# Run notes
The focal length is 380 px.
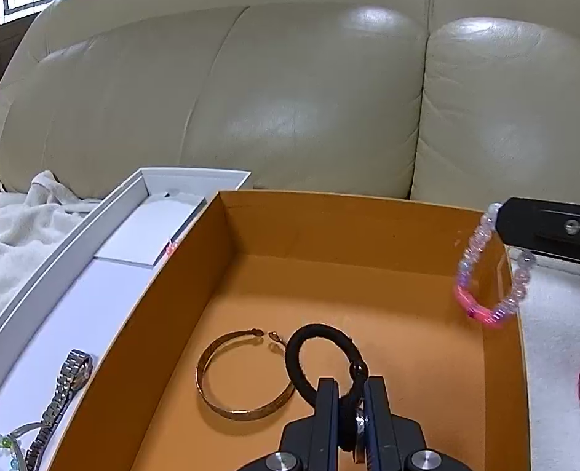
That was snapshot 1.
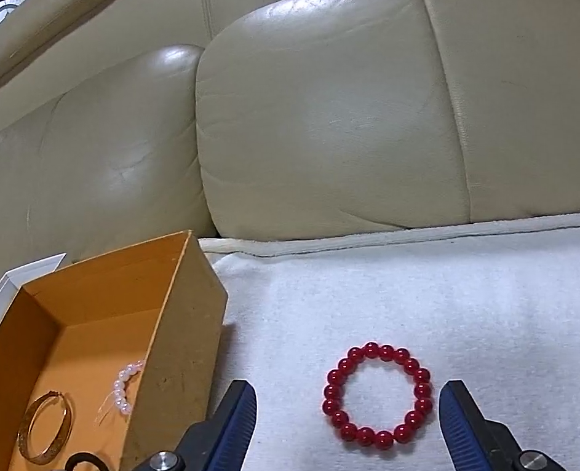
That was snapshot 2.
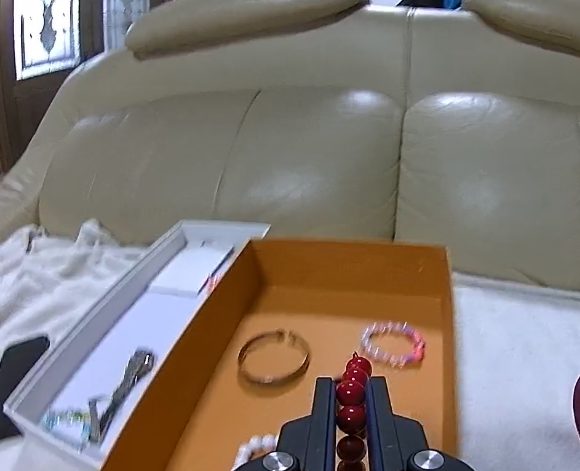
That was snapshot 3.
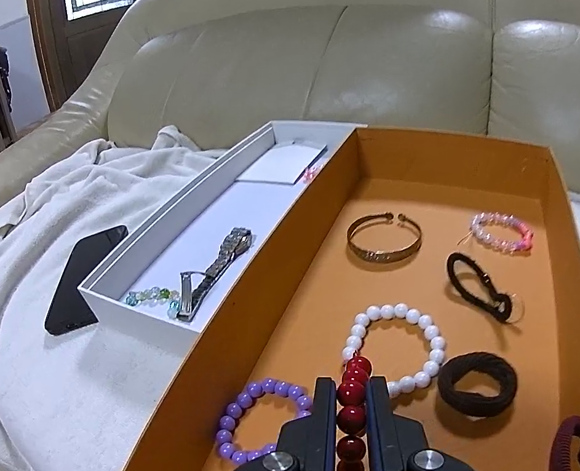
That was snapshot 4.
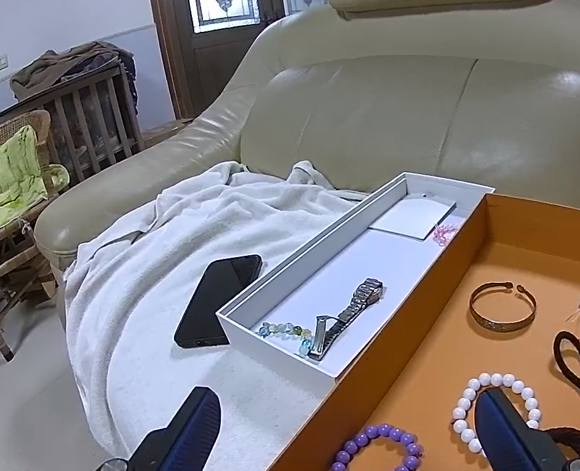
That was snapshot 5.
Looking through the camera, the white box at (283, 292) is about 37.4 centimeters away.
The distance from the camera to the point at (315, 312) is 35.0 centimeters.
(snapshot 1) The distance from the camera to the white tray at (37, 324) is 25.9 centimeters.
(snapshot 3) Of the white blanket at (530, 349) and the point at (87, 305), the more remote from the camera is the point at (87, 305).
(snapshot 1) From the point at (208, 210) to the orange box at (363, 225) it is 10.7 centimeters.
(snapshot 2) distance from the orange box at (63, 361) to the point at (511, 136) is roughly 41.0 centimeters
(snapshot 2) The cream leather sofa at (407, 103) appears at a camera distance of 28.0 centimeters.
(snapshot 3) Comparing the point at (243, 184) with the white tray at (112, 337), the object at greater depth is the point at (243, 184).
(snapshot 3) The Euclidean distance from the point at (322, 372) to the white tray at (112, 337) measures 22.7 centimeters.
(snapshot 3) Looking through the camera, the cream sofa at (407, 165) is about 48.3 centimeters away.
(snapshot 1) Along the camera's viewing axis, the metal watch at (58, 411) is 19.4 centimeters out.
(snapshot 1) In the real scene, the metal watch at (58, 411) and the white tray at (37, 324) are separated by 9.7 centimeters, point to point.
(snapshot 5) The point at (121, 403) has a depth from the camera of 34.6 centimeters.
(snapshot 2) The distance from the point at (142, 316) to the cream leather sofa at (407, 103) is 26.7 centimeters.
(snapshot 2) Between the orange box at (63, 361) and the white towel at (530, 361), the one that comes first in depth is the white towel.
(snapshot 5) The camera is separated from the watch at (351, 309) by 33.1 centimeters.
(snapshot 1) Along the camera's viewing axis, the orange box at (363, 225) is 25.6 centimeters out.
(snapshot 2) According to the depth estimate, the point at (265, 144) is 33.2 centimeters from the camera.
